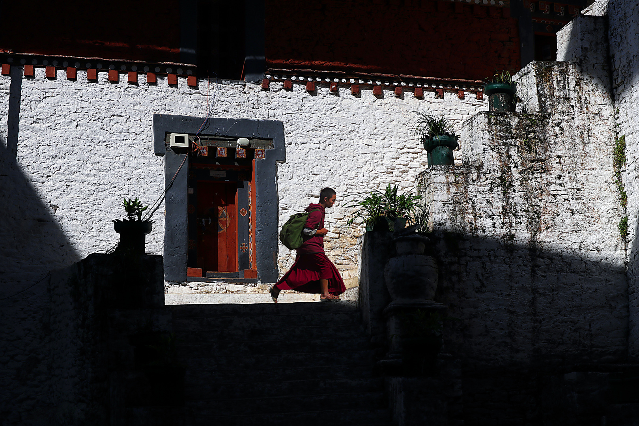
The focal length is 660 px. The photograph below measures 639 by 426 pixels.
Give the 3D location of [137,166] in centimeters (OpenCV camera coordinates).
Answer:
(-248, -63, 903)

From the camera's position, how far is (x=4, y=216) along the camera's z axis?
8445 millimetres

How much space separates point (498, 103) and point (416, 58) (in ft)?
7.37

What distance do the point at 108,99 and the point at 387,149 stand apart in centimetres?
402

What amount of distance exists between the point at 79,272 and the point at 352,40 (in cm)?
544

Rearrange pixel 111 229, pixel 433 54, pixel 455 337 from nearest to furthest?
pixel 455 337
pixel 111 229
pixel 433 54

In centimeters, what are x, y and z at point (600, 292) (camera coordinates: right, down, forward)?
(331, 93, 782)

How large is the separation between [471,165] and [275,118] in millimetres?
3114

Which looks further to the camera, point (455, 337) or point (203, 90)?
point (203, 90)

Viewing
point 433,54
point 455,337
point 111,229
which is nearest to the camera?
point 455,337

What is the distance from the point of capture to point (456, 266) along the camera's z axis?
7.51m

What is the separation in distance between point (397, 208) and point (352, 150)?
7.58 ft

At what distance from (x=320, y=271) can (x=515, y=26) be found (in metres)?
5.35

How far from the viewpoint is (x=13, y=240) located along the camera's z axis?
8.43 m

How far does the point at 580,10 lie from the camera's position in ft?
37.8

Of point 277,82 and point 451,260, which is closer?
point 451,260

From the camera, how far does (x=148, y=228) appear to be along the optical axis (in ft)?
22.6

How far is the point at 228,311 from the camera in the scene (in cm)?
744

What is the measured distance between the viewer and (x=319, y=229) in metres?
9.27

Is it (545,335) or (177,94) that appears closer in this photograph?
(545,335)

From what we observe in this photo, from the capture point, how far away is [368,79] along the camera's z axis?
10031 mm

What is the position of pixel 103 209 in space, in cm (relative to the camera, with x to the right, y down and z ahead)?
(-286, -4, 881)

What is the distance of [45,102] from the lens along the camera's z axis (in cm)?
893
